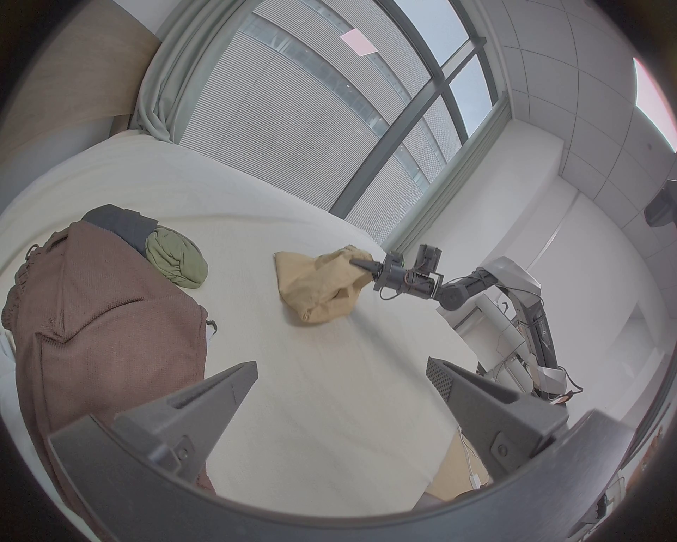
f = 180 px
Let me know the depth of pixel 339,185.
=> Its depth is about 1.48 metres.
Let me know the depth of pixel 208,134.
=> Its depth is about 0.76 metres.
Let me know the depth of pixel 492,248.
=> Its depth is about 1.59 metres.
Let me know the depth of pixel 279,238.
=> Its depth is about 0.57 metres.
